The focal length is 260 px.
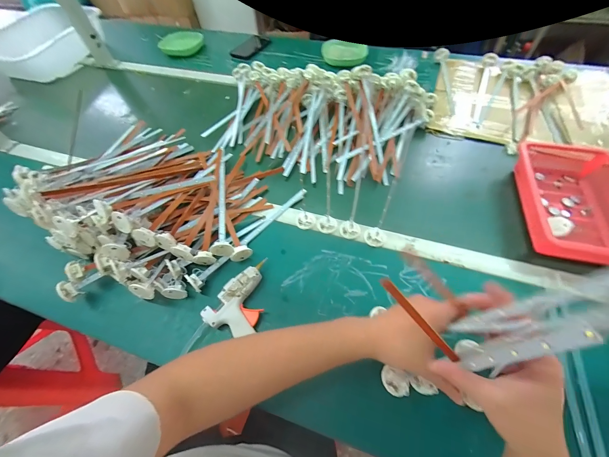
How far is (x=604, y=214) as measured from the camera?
49.2 cm

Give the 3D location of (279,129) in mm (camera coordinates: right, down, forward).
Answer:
(-68, -263, 688)

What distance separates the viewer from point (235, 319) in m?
0.41

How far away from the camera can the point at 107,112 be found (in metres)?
0.88

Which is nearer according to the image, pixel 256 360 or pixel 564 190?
pixel 256 360

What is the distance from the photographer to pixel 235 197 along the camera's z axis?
0.56 metres

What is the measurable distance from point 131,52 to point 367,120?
42.63 inches

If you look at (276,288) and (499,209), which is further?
(499,209)

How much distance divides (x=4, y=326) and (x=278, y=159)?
2.718 ft

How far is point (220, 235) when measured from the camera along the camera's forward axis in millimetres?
479

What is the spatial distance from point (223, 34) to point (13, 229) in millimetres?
924

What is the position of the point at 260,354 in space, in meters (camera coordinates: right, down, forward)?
(-0.049, 0.140, 0.285)

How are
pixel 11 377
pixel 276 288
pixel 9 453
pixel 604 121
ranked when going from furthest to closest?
pixel 11 377 > pixel 604 121 > pixel 276 288 > pixel 9 453

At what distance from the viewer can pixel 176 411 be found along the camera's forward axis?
0.24 m

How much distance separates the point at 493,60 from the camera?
0.81m

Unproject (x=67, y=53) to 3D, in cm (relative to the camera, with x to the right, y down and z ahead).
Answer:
(-103.3, -76.0, 112.3)

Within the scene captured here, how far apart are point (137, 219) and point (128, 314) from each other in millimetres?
197

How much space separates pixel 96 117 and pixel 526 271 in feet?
4.10

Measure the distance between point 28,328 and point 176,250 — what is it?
64.7 centimetres

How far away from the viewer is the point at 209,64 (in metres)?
0.97

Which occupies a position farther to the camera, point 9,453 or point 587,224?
point 587,224

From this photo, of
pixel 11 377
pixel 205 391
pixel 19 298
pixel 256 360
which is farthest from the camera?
pixel 11 377

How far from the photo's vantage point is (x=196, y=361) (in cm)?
25.8
